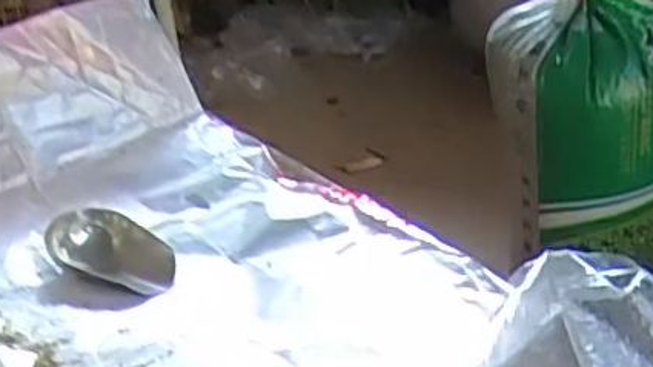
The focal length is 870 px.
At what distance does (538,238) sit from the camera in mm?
1276

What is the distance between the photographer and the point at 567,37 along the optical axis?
120.3cm

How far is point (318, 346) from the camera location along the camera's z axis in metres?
0.90

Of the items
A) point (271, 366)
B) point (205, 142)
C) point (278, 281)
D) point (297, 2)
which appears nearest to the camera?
point (271, 366)

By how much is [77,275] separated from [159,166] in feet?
0.99

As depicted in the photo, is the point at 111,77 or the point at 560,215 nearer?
the point at 560,215

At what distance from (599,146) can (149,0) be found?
0.74 meters

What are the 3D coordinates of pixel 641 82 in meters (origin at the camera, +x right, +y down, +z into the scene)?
(0.425, -0.137, 1.156)

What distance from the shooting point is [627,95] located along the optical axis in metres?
1.17

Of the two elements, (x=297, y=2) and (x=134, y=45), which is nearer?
(x=134, y=45)

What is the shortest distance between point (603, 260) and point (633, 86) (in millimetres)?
399

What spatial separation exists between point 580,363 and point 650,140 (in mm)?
517

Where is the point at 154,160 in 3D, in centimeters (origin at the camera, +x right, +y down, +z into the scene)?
(-26.1, -3.5, 133.7)

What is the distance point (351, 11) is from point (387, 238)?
160.9cm

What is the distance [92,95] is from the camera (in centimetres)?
137.8

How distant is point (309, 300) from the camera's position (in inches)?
38.66

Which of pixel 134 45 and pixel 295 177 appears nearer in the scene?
pixel 295 177

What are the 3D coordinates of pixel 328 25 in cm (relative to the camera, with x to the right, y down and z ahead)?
(0.5, -46.1, 254.3)

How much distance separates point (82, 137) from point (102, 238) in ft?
1.02

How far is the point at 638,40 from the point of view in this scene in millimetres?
1204

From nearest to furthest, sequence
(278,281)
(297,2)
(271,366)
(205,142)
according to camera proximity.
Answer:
(271,366) → (278,281) → (205,142) → (297,2)

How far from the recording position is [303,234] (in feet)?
3.66

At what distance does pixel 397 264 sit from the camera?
1042 mm
